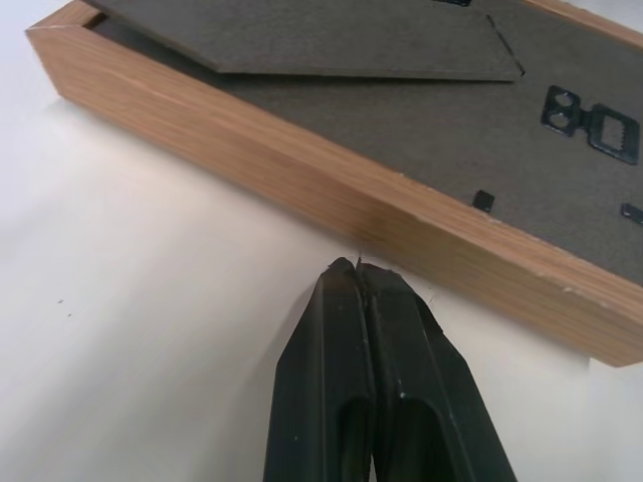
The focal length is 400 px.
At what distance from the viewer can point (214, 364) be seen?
8.9 centimetres

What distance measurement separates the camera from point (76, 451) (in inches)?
3.05

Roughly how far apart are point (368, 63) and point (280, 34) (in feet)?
0.076

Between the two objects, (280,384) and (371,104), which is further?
(371,104)

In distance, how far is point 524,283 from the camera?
8.6 cm

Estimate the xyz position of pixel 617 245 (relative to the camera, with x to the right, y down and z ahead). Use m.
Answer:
(0.073, 0.001, 0.096)

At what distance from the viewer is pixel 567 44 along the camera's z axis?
0.477 ft

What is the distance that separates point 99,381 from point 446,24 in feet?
0.458

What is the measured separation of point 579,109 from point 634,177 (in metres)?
0.028

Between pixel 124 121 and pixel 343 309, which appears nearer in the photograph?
pixel 343 309

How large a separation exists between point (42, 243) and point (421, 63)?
110 millimetres

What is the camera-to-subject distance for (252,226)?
0.347 ft

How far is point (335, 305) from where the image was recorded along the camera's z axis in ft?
0.233

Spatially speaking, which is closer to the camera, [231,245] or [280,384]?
[280,384]

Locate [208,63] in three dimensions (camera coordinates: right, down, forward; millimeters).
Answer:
(-26, -41, 91)

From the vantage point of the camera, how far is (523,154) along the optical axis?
0.108 meters

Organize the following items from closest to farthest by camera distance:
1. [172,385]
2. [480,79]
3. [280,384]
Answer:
[280,384] → [172,385] → [480,79]

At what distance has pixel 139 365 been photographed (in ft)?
0.285

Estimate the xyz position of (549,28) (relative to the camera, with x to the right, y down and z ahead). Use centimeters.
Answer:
(8.7, -8.2, 14.9)

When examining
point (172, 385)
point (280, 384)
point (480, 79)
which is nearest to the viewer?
point (280, 384)

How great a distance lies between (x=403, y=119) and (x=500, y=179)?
0.029m

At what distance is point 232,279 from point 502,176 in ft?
0.243

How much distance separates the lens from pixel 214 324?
0.305 ft
